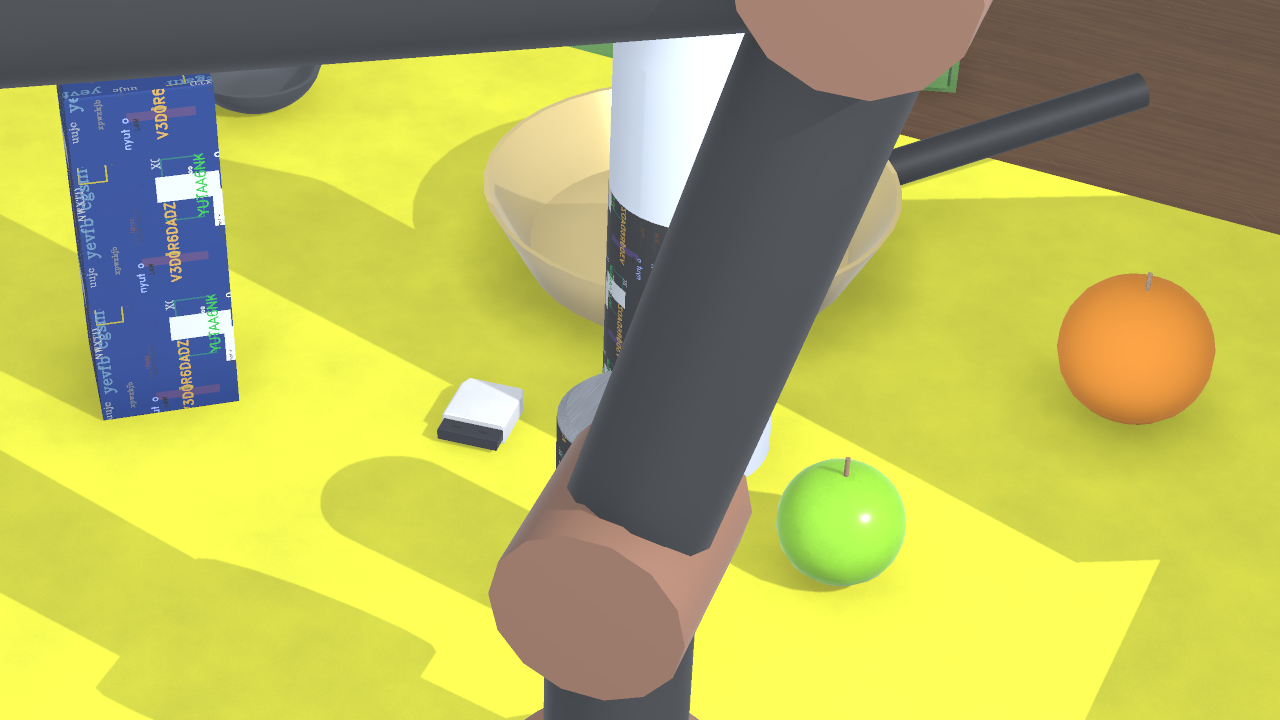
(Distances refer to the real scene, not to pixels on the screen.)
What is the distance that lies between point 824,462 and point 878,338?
0.19m

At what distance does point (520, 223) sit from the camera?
1344mm

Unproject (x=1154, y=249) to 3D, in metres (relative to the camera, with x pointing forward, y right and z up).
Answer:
(1.371, 0.304, 0.065)

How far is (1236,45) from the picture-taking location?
11.829ft

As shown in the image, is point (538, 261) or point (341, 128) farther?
point (341, 128)

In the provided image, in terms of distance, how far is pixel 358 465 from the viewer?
117.8 cm

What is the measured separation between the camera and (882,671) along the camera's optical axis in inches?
42.04

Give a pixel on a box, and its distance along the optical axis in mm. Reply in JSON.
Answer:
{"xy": [151, 241], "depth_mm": 1147}

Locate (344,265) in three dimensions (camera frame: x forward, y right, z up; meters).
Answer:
(1.327, -0.169, 0.054)

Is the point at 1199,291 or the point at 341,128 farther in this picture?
the point at 341,128

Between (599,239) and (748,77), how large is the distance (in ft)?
2.03

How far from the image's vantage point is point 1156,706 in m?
1.05

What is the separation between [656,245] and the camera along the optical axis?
1091 mm

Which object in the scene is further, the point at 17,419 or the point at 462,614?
the point at 17,419

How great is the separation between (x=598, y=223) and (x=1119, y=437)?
0.34 metres

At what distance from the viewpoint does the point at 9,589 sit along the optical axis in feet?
3.58

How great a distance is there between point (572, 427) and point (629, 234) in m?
0.13

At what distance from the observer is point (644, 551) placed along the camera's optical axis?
2.764 feet
